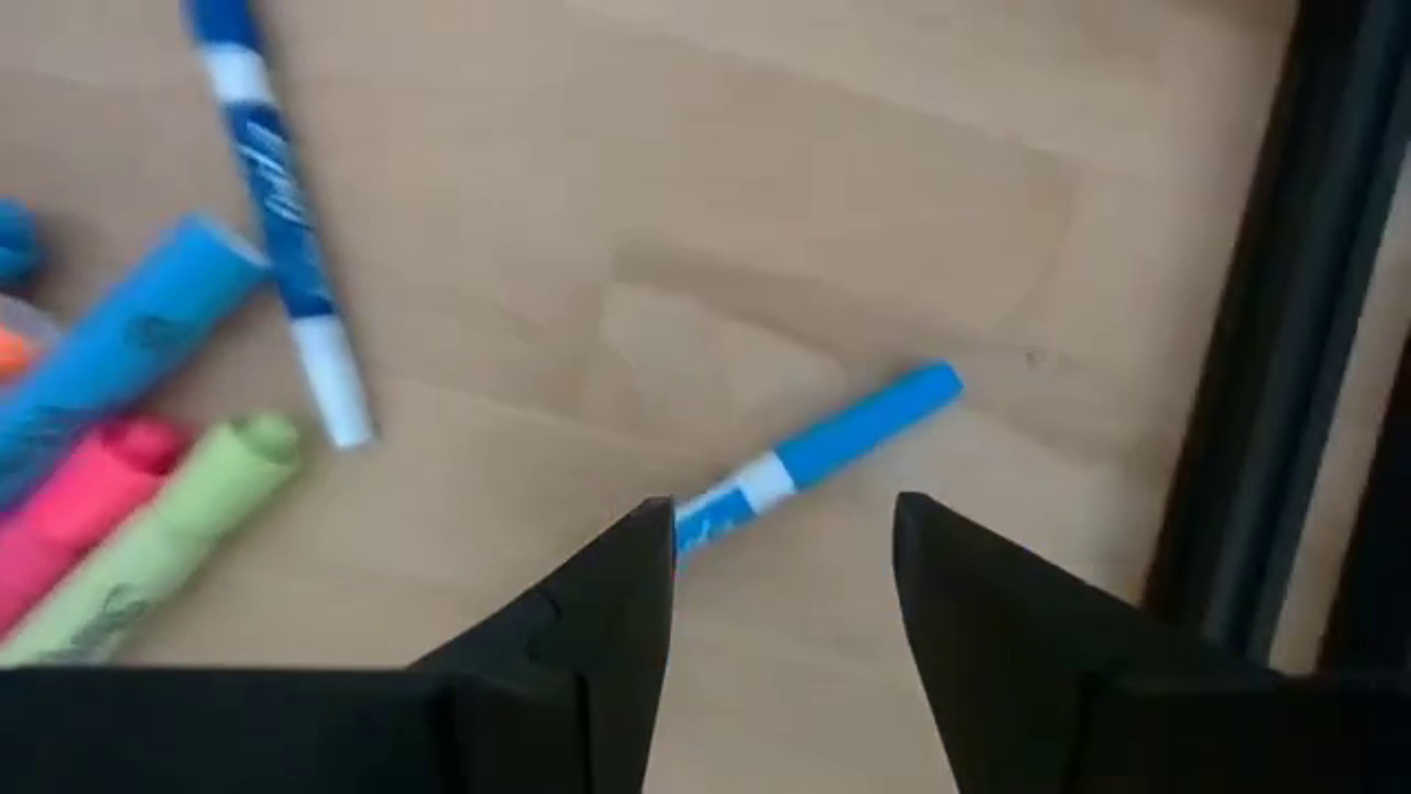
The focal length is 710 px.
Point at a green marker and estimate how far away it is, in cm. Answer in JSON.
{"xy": [243, 462], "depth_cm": 14.8}
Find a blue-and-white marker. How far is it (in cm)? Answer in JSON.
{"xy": [232, 76], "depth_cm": 15.0}
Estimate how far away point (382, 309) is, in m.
0.16
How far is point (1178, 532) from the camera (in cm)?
17.1
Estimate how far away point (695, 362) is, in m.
0.17
